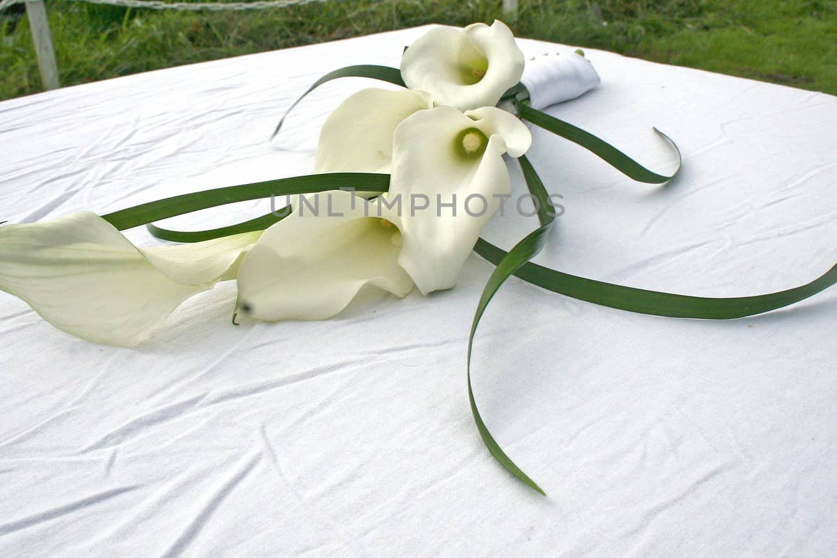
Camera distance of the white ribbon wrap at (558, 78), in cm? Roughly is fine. Somewhere near 72 centimetres.
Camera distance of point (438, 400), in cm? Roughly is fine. Somewhere near 50 centimetres.
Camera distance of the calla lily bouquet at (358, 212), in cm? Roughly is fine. Somewhere near 54 centimetres.
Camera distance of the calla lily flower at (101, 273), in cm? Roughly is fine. Somewhere near 53 centimetres.
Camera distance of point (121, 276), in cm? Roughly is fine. Somewhere near 53 centimetres.
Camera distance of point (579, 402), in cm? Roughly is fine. Somewhere near 50 centimetres.
